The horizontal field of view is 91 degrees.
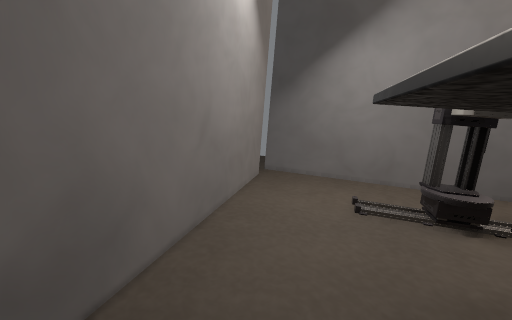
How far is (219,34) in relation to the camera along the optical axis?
1547 mm

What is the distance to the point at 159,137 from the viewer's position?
43.35 inches

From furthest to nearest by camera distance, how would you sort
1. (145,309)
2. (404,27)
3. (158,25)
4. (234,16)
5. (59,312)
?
(404,27) > (234,16) > (158,25) > (145,309) > (59,312)

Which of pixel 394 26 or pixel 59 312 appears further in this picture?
pixel 394 26

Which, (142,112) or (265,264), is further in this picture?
(265,264)

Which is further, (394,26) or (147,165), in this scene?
(394,26)

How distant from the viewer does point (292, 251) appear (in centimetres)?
135.3

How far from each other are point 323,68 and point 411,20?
97.2cm

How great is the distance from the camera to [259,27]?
91.85 inches

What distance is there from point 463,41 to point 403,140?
1107 millimetres

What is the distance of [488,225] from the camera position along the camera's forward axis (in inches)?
73.52

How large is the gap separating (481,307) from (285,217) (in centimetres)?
106.2

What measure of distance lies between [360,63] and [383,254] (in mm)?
2188

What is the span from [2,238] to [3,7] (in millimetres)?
510

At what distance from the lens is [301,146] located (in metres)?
3.132

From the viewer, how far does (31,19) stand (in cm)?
58.7

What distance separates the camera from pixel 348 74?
286.5cm

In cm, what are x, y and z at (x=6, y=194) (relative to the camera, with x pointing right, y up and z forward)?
(-57.5, -8.0, 58.1)

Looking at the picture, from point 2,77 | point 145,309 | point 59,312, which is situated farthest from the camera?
point 145,309

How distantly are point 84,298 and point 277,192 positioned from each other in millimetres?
1715

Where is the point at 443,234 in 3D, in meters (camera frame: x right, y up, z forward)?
(1.277, -0.507, 1.717)

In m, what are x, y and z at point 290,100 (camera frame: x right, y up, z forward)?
(0.421, 0.726, 3.078)

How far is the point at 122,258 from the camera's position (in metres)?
0.971
